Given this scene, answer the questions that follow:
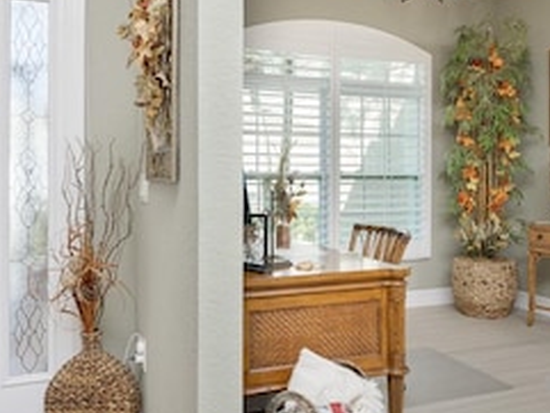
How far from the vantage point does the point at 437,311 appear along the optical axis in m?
5.55

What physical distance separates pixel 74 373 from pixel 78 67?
55.0 inches

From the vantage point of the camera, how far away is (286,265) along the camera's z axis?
2630mm

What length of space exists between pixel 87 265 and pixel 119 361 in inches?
19.1

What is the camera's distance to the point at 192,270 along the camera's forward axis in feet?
6.34

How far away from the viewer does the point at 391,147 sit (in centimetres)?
565

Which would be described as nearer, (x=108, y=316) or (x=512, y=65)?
(x=108, y=316)

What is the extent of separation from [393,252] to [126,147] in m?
1.45

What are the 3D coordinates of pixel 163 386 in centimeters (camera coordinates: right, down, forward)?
(-41, 68, 247)

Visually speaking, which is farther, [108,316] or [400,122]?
[400,122]

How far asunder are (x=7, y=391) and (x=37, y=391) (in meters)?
0.12

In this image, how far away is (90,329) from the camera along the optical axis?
9.63 ft

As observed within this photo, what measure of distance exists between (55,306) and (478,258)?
367 cm

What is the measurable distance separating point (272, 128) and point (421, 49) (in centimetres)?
167

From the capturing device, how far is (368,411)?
7.79ft

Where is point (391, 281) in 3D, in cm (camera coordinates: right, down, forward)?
(51, 32, 265)

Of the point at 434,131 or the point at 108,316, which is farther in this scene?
the point at 434,131

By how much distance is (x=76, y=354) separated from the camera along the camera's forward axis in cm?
301

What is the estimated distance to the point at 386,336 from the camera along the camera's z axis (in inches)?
105

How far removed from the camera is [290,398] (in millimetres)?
2259

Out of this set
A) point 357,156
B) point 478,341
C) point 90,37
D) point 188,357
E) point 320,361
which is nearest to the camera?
point 188,357

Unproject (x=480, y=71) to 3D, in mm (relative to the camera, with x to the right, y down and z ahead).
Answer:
(1863, -1218, 5331)

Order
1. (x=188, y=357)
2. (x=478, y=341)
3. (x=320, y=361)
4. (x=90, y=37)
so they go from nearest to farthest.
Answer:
(x=188, y=357) → (x=320, y=361) → (x=90, y=37) → (x=478, y=341)
